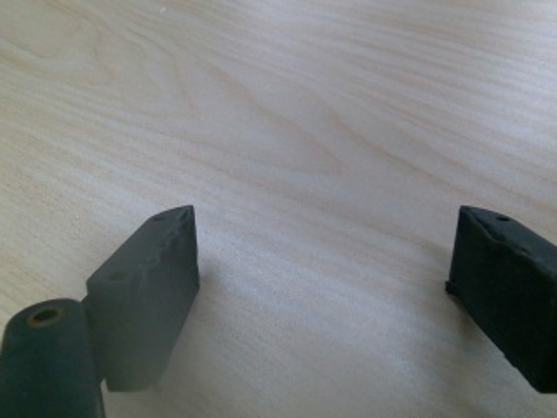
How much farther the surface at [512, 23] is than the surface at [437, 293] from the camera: 2 in.
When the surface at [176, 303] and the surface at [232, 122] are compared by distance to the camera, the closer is the surface at [176, 303].
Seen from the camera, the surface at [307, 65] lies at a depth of 6 in.
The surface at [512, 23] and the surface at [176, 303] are 7 in apart.
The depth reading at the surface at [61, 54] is 6 in.
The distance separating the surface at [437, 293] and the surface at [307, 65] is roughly 4 in.
